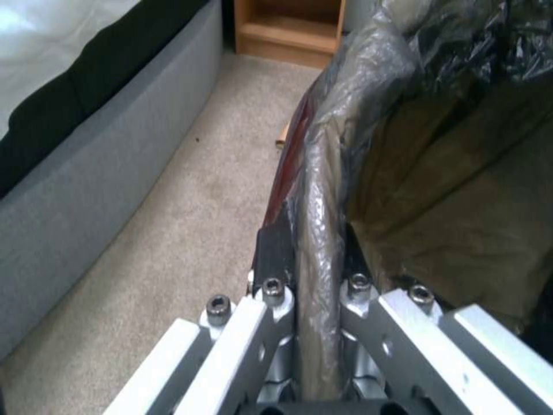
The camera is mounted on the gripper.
Question: What's the depth of point (95, 178) in this frame? A rough figure will do.
Answer: 51 cm.

Question: distance camera point (41, 231)
A rough figure will do.
Answer: 44 cm.

Question: Give me the range from the camera to point (60, 191). A rough figure will do.
Answer: 45 cm.

Question: I'm trying to tell which is farther from the camera, point (181, 305) or point (329, 23).
Answer: Point (329, 23).

